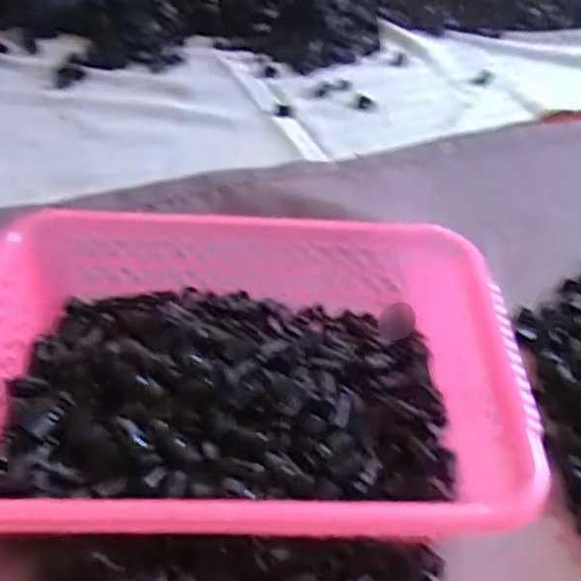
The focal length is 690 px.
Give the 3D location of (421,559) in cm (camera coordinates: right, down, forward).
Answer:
(6.8, 14.0, 35.5)

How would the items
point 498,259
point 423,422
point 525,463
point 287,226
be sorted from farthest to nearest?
1. point 498,259
2. point 287,226
3. point 423,422
4. point 525,463

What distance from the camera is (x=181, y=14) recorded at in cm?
82.8

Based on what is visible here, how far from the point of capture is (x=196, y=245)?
464 mm

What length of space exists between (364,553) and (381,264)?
7.50 inches

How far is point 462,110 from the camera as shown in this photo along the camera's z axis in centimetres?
73.5

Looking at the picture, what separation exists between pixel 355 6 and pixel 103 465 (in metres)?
0.730

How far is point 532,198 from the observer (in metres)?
0.599

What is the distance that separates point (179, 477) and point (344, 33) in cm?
63.0

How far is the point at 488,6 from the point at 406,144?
0.381 metres

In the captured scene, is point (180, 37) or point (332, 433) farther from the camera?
point (180, 37)

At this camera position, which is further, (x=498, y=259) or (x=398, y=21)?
(x=398, y=21)

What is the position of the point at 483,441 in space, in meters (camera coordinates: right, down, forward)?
(0.106, 0.083, 0.373)

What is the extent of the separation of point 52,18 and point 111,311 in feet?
1.747

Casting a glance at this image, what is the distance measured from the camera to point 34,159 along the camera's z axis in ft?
2.094

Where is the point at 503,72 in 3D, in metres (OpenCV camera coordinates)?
(0.253, -0.260, 0.805)

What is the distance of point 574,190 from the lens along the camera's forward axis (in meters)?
0.607

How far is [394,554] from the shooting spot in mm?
356

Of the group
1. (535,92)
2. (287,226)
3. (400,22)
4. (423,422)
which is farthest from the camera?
(400,22)

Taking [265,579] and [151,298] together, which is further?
[151,298]

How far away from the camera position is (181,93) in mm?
738

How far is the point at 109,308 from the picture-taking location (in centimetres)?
47.8

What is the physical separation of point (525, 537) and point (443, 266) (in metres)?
0.174
